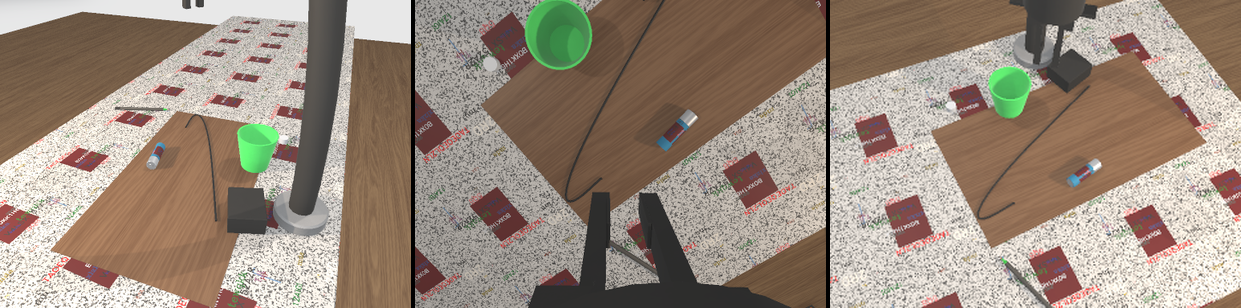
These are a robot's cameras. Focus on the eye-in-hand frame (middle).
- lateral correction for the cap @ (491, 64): left
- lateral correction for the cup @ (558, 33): left
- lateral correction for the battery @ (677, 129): right
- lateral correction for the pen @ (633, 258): right
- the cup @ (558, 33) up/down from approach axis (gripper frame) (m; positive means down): -0.135
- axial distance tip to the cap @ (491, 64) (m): 0.278
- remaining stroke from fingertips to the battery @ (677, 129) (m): 0.269
